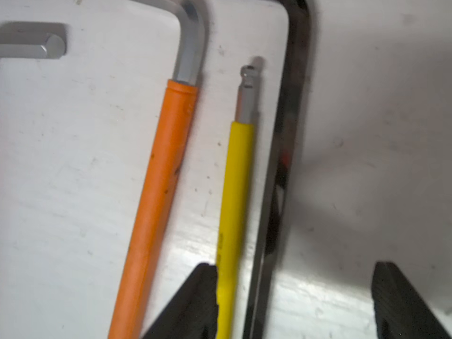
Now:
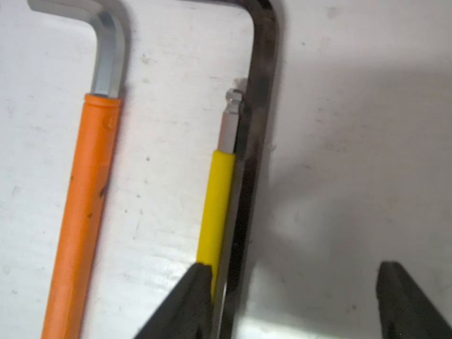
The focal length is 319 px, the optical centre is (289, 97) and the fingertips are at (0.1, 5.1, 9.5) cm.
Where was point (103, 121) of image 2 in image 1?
[183, 106]
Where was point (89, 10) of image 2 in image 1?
[173, 1]
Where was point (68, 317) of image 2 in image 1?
[142, 279]
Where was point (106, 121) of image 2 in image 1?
[185, 106]
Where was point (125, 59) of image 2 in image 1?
[203, 49]
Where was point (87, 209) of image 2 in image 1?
[163, 185]
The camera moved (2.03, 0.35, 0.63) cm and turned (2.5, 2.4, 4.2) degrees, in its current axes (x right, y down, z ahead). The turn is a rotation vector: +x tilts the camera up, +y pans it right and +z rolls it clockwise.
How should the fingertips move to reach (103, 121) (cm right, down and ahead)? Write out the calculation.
Match in image 1: (183, 106)
Lens distortion: small
Without the rotation = (183, 106) rotated by (-2.5, -2.4, -4.2) degrees = (169, 129)
Parallax in x = 169 - 103 = 66 px
Pixels from centre = 169 - 289 = -120 px
Depth = (focal length × move right - pixels from centre × move ahead) / parallax = (319 × 2.03 - (-120) × 0.63) / 66 = (647.57 - (-75.6)) / 66 = 723.17 / 66 = 11.0 cm
Right of the camera = (x - centre x) × depth / focal length = (103 - 289) × 11.0 / 319 = -6.4 cm
Down from the camera = (y - centre y) × depth / focal length = (121 - 97) × 11.0 / 319 = 0.8 cm
Offset = (right, down, depth) - fingertips = (-6.4, 0.8, 11.0) - (0.1, 5.1, 9.5) = (-6.5, -4.3, 1.5) cm
Is that point where the fingertips would close? no
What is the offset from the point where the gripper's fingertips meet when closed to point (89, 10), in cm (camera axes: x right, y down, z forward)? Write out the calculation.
Match in image 1: (173, 1)
Lens distortion: small
Without the rotation = (173, 1) rotated by (-2.5, -2.4, -4.2) degrees = (153, 24)
Parallax in x = 153 - 89 = 64 px
Pixels from centre = 153 - 289 = -136 px
Depth = (focal length × move right - pixels from centre × move ahead) / parallax = (319 × 2.03 - (-136) × 0.63) / 64 = (647.57 - (-85.68)) / 64 = 733.25 / 64 = 11.5 cm
Right of the camera ≈ -7.2 cm
Down from the camera ≈ -2.9 cm
Offset = (right, down, depth) - fingertips = (-7.2, -2.9, 11.5) - (0.1, 5.1, 9.5) = (-7.3, -8.0, 2.0) cm
Is that point where the fingertips would close? no
